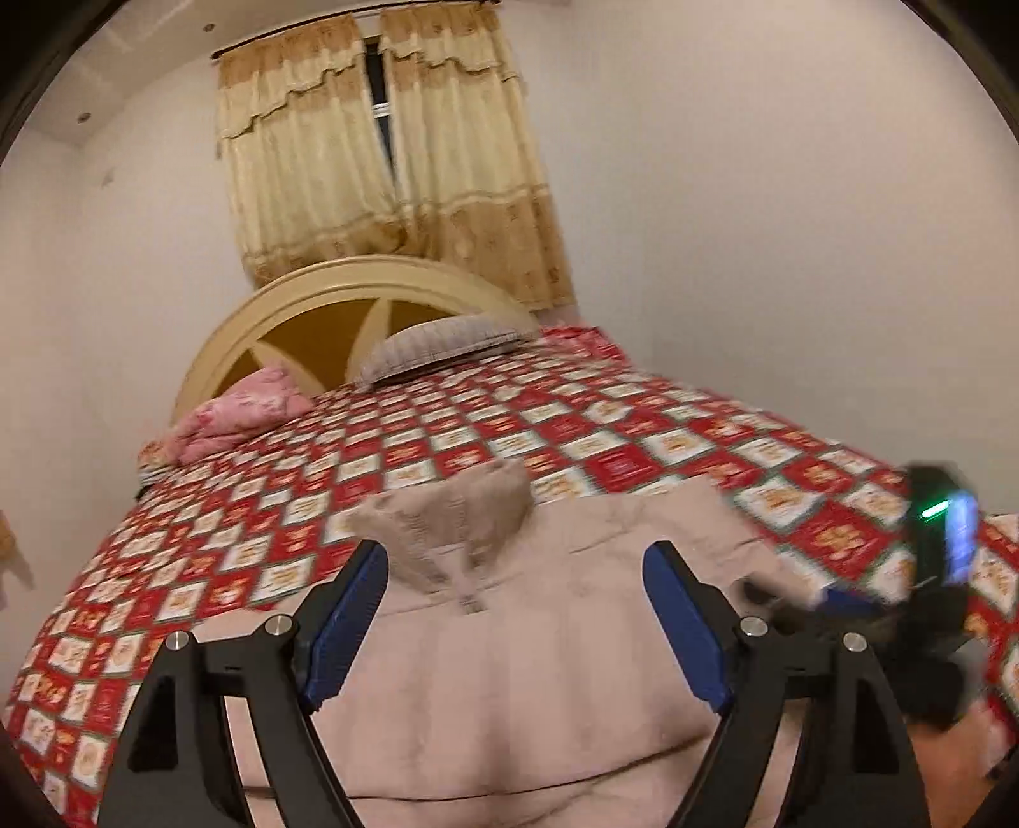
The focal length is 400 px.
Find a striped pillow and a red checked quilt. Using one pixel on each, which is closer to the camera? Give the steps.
Striped pillow: pixel (430, 346), depth: about 126.3 cm
Red checked quilt: pixel (249, 524), depth: about 53.7 cm
Comparison: 53.7 < 126.3
Closer: red checked quilt
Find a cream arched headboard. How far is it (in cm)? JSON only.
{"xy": [320, 317], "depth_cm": 139.8}
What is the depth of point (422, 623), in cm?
28.7
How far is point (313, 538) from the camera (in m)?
0.477
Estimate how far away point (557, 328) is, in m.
1.669
